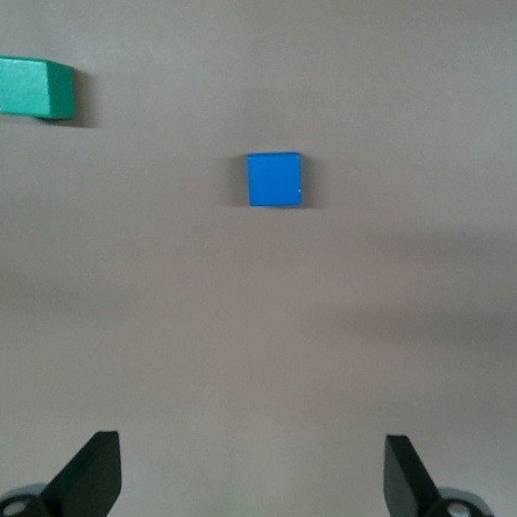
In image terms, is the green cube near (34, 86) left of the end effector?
yes

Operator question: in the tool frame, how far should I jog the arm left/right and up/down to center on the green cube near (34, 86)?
0.216 m to the left and 0.207 m up

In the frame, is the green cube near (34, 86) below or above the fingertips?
above

